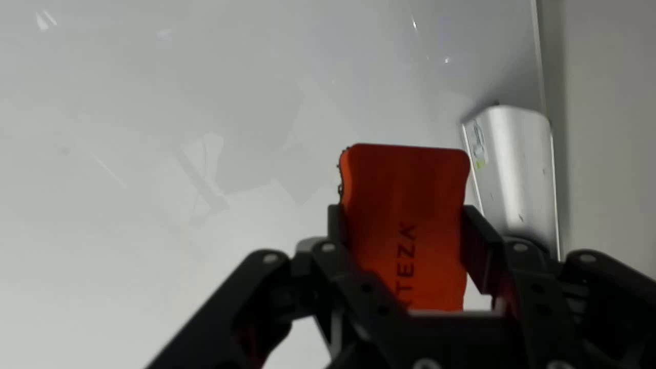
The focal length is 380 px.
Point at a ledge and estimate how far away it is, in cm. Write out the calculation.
Location: (515, 164)
Edge pixels: (473, 185), (554, 179)
Size in pixels = √((554 − 473)² + (185 − 179)²) = 81 px
Actual size ≈ 6.3 cm
Distance from the camera = focal length × actual size ÷ size in pixels = 380 × 6.3 ÷ 81 = 29.6 cm
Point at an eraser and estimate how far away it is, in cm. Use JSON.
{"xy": [410, 204], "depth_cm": 16.0}
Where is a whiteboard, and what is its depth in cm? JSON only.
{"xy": [154, 204], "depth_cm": 30.4}
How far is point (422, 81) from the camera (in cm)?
28.6
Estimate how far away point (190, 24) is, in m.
0.239
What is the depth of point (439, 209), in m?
0.160
